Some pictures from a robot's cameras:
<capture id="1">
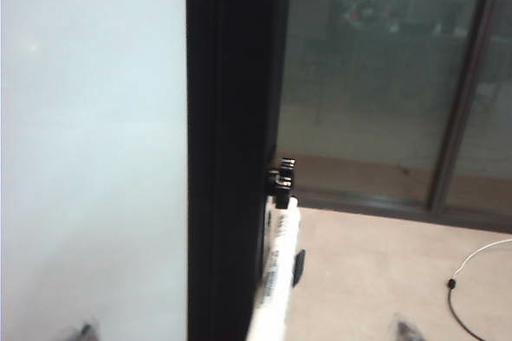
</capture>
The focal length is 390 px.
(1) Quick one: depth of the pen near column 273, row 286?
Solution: Estimated at 17.8 cm.
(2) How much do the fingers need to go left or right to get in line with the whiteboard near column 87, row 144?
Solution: Roughly 8.1 cm to the left.
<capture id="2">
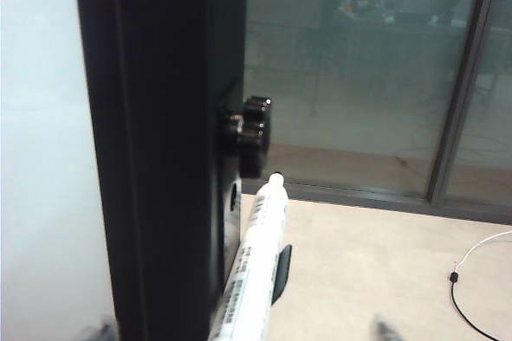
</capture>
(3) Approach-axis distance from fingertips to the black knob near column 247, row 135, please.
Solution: Looks like 2.5 cm.
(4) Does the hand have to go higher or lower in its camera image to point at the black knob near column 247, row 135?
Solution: Camera frame says up.
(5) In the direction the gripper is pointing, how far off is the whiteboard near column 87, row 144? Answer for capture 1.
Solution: That'd be 9.6 cm.
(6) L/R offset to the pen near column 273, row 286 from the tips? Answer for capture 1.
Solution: Around 0.4 cm to the right.
